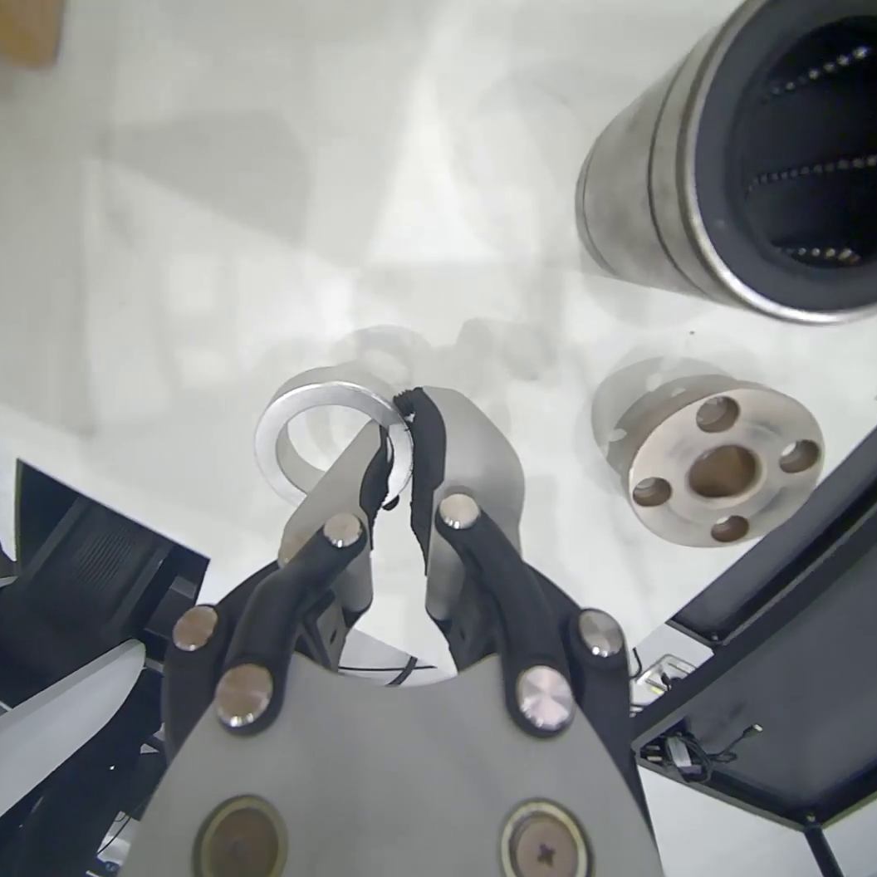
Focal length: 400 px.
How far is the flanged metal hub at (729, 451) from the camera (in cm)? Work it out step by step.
Physical size ≈ 5.6 cm
Opposite edges: (629, 501), (810, 413)
Apparent size = √((810 - 629)² + (501 - 413)²) = 201 px
Depth = focal length × physical size / apparent size = 400 × 5.6 / 201 = 11.1 cm
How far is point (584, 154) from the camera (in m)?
0.11
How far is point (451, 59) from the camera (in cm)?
10.5
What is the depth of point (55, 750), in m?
0.40
